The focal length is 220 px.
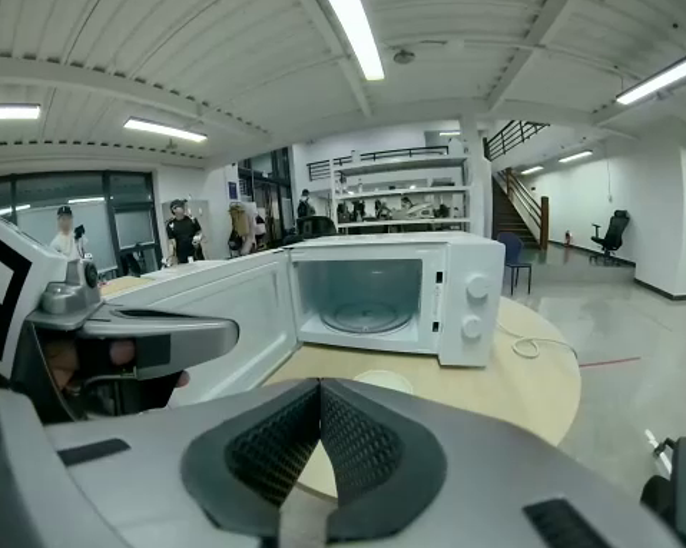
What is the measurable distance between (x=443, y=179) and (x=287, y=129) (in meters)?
2.99

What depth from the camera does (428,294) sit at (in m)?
0.42

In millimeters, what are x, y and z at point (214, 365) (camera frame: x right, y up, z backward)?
(-212, -155, -309)

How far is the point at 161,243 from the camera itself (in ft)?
11.62

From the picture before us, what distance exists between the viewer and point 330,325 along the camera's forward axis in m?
0.54

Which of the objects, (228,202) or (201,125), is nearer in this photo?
(201,125)

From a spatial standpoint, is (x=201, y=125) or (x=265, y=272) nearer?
(x=265, y=272)

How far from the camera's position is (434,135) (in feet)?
15.02

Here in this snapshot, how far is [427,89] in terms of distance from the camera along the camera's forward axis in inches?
99.57

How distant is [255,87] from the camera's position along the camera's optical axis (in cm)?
214.1

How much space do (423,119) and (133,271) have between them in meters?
5.81

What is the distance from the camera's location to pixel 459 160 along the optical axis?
9.210 feet

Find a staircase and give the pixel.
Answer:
(520, 205)

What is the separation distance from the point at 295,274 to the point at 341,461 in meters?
0.45

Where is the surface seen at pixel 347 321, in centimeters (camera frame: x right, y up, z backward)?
(1.2, -12.6, -56.9)

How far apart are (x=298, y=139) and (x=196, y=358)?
4.37m

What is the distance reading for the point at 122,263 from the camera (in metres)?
2.81

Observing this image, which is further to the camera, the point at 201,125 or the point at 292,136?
the point at 292,136
